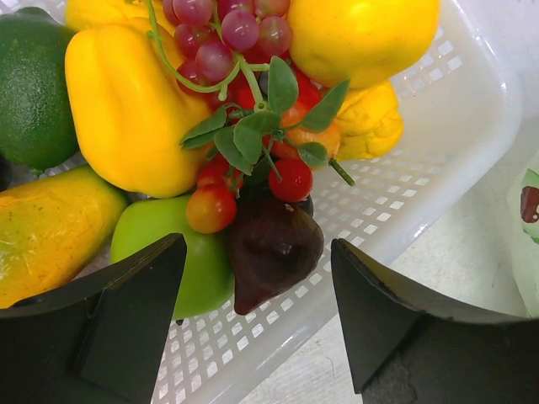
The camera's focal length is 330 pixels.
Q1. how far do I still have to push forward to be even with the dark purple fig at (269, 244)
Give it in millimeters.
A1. Approx. 8 mm.

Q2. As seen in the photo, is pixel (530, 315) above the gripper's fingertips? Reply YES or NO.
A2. NO.

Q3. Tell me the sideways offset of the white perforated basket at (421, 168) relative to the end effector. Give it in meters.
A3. About 0.096 m to the right, I think.

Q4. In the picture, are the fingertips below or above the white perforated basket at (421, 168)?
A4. The fingertips appear below the white perforated basket at (421, 168) in the picture.

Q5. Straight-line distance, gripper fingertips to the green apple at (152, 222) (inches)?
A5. Distance is 2.5 in.

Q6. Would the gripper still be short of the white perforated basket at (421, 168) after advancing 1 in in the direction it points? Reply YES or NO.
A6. YES

